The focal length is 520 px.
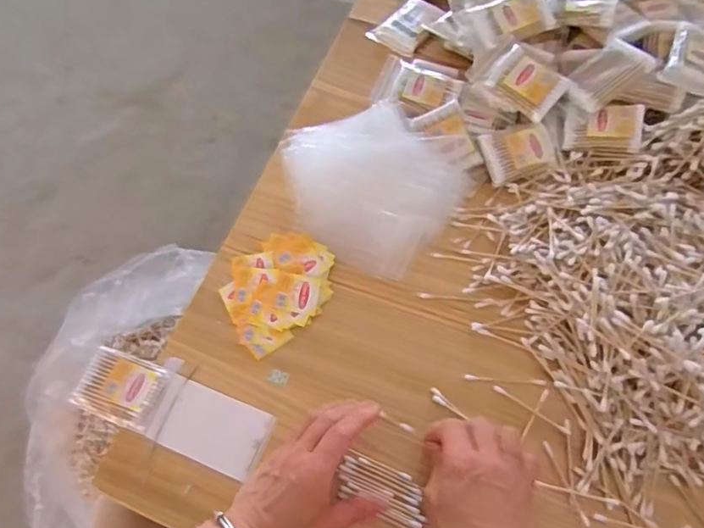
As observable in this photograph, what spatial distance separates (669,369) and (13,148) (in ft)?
4.851

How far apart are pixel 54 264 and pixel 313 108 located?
77.3 cm

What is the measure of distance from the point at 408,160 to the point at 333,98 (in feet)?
0.469

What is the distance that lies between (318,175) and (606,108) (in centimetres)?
29.7

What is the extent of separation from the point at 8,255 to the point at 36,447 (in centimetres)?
49.3

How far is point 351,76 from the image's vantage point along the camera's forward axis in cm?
65.1

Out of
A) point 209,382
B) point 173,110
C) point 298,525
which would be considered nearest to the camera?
point 298,525

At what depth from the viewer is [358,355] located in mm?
490

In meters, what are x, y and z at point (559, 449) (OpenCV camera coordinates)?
(0.173, 0.159, 0.457)

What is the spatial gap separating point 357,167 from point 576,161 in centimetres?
22.8

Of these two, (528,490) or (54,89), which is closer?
(528,490)

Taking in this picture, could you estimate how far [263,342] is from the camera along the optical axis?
48.8 cm

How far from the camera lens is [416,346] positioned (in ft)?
1.633

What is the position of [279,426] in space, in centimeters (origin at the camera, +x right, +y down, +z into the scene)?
(-6.6, 14.6, 45.4)

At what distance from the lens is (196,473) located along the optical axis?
0.431 meters

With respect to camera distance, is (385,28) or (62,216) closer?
(385,28)

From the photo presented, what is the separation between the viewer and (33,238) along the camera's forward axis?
1.070 meters

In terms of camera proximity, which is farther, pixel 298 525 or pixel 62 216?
pixel 62 216

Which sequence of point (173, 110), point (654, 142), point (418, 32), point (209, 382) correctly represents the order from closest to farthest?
1. point (209, 382)
2. point (654, 142)
3. point (418, 32)
4. point (173, 110)

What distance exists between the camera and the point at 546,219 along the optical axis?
1.774ft

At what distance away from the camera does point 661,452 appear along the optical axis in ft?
1.450

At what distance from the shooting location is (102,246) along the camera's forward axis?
112.2cm

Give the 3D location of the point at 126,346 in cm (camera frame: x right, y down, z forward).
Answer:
(-40.9, 14.9, 89.7)
